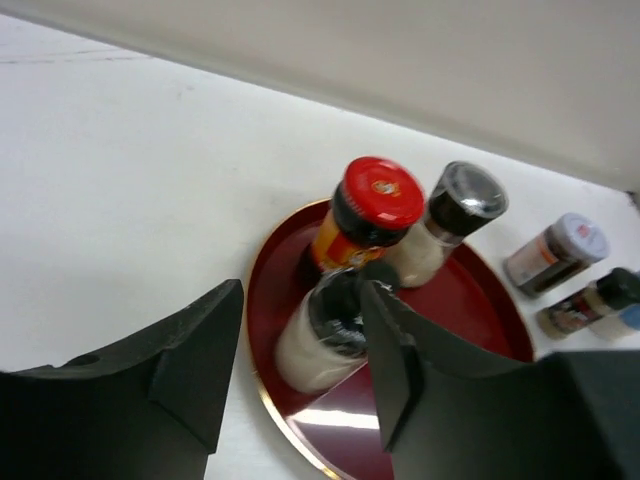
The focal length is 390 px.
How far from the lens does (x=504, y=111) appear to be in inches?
24.02

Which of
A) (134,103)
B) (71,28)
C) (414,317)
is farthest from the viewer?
(71,28)

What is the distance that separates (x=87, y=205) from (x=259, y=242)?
16.2cm

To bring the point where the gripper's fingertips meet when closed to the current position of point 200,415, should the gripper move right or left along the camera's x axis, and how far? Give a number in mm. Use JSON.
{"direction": "left", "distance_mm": 22}

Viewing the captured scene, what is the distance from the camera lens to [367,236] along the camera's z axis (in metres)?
0.29

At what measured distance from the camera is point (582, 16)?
0.49m

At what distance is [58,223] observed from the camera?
1.110 ft

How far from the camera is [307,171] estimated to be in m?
0.48

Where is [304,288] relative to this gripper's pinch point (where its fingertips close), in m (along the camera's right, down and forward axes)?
(-0.003, 0.025, 0.225)

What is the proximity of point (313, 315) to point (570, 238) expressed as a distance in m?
0.32

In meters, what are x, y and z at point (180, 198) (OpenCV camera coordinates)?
(-0.134, -0.048, 0.394)

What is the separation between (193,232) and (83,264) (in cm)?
9.7

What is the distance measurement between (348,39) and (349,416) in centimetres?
46.4

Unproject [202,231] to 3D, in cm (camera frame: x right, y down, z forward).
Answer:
(-10.7, -1.4, 38.0)

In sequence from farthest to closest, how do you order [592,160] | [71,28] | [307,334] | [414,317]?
[592,160]
[71,28]
[307,334]
[414,317]

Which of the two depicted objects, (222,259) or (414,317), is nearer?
(414,317)

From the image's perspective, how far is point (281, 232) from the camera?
39.0 centimetres

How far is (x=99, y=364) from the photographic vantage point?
0.230ft

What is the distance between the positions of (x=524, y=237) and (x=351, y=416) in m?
0.38

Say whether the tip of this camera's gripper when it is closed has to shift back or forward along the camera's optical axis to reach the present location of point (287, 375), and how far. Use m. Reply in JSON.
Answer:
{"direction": "forward", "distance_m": 0.164}

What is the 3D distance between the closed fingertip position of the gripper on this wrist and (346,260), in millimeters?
172

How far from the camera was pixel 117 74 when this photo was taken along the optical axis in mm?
468

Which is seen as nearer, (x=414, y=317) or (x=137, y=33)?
(x=414, y=317)

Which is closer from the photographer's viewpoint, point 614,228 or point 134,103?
point 134,103

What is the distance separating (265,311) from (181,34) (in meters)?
0.41

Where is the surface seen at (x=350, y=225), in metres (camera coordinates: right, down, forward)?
(0.028, -0.015, 0.288)

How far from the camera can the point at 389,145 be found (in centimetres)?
56.2
